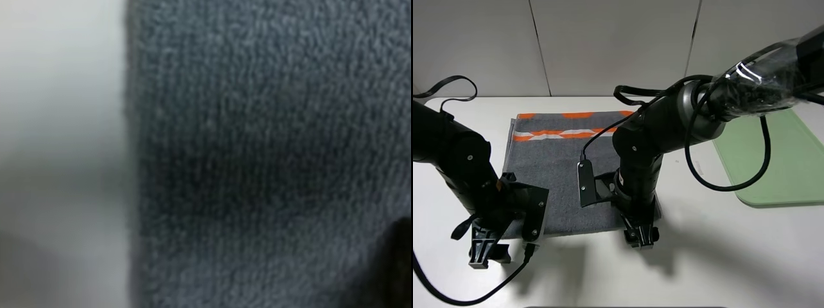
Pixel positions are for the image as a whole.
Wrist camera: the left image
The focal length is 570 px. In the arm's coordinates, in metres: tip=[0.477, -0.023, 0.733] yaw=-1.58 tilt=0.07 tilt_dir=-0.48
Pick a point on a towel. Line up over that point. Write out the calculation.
Towel: pixel (135, 78)
Spot straight below the gripper: (171, 259)
Error right in the image: about -0.007 m
Error up in the image: about 0.040 m
Image right, in the arm's axes = (cos(yaw), sin(yaw)) = (cos(-1.58), sin(-1.58)) = (-0.009, -1.000)
Image up, in the arm's axes = (-sin(yaw), cos(yaw)) = (1.000, -0.009)
Move = error right * image right + error up * image up = -0.007 * (-0.009, -1.000) + 0.040 * (1.000, -0.009) = (0.040, 0.007) m
New position = tip + move = (0.477, -0.023) + (0.040, 0.007) = (0.517, -0.016) m
Length of the move = sqrt(0.040^2 + 0.007^2) = 0.041 m
Lined up already (within 0.02 m)? 0.041 >= 0.02, so no
